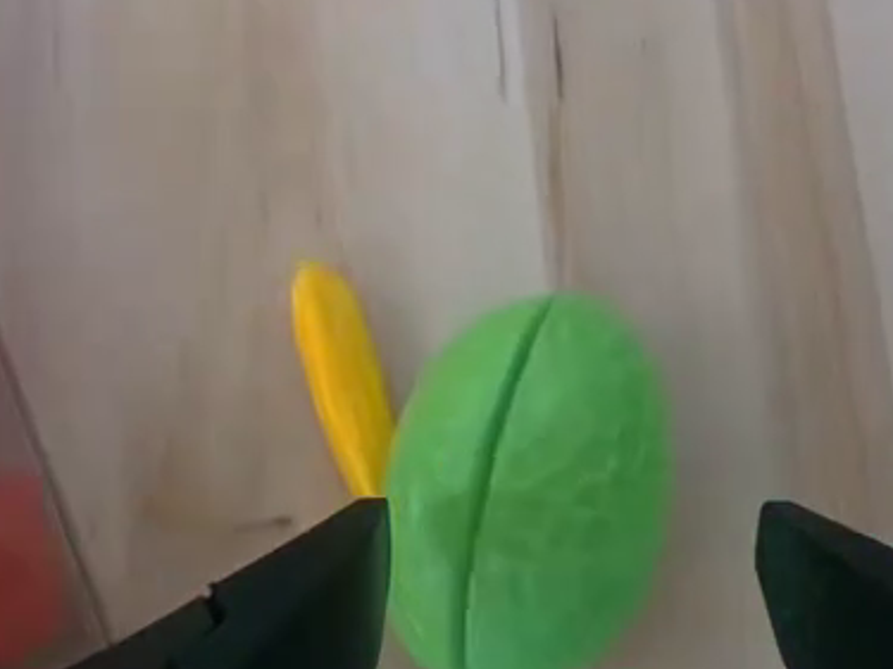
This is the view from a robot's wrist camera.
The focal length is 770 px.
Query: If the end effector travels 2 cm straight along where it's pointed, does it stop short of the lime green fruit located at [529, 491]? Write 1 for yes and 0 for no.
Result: 0
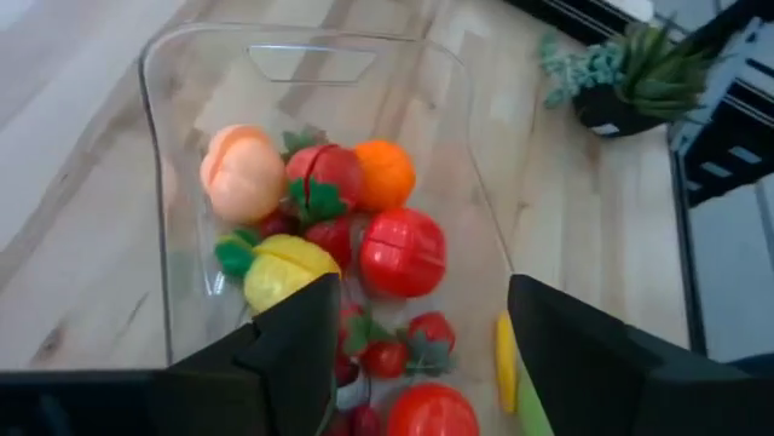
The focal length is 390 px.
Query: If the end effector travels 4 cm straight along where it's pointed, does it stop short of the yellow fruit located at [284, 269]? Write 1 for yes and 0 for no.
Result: 1
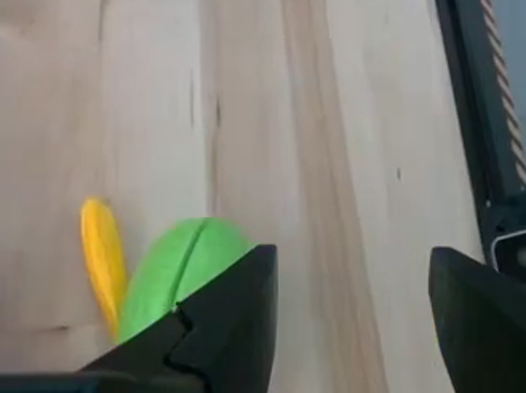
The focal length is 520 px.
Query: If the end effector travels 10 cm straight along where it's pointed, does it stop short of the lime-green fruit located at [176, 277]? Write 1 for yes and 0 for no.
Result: 0
